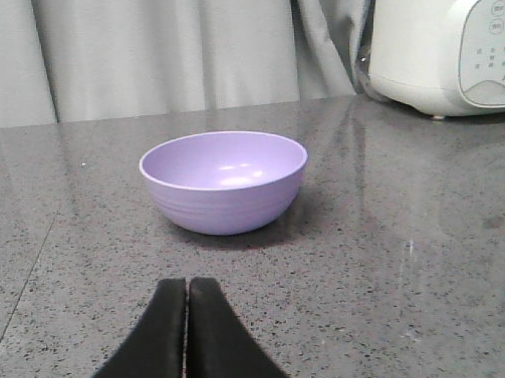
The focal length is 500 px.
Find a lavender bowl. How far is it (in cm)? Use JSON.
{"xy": [224, 179], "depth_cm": 45.3}
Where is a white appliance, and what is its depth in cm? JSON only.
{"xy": [446, 35], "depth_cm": 56.4}
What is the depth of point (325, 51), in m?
0.76
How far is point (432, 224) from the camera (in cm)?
39.0
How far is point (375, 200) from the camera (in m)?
0.44
